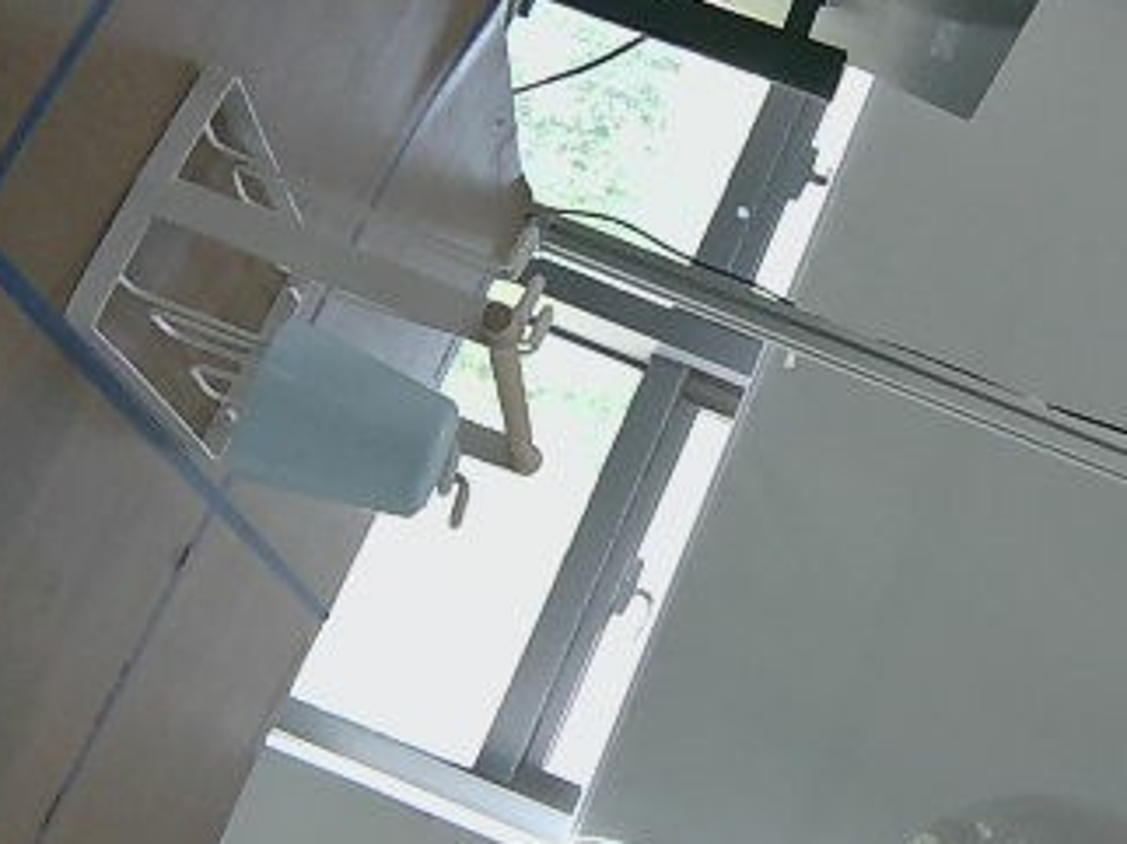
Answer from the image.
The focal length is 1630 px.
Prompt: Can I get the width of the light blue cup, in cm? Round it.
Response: 9 centimeters

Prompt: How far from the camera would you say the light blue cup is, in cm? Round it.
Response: 69 centimeters

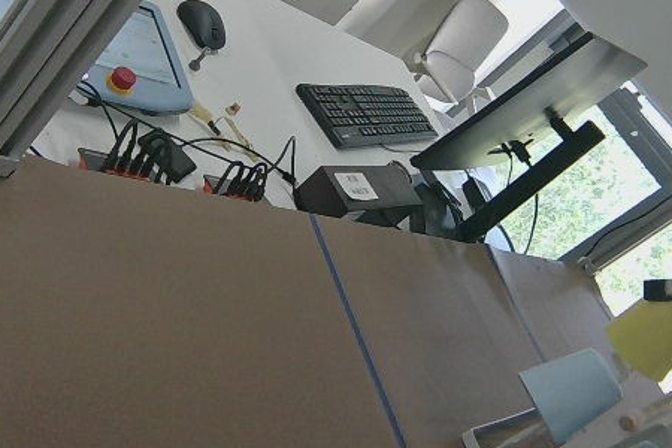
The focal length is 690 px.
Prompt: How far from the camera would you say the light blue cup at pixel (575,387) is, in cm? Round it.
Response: 69 centimeters

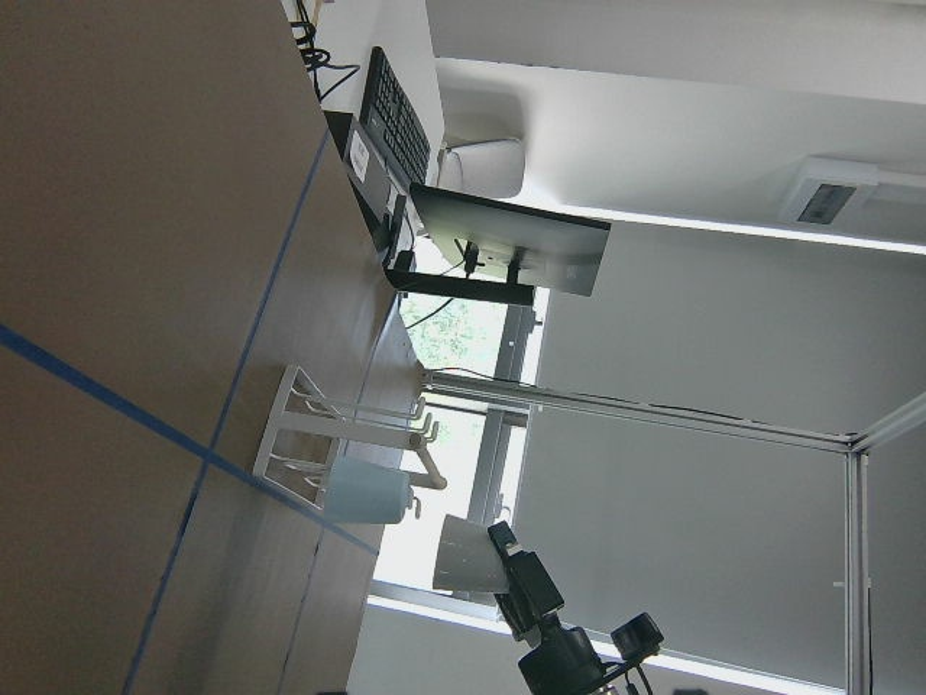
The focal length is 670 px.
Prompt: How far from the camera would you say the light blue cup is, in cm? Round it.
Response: 72 centimeters

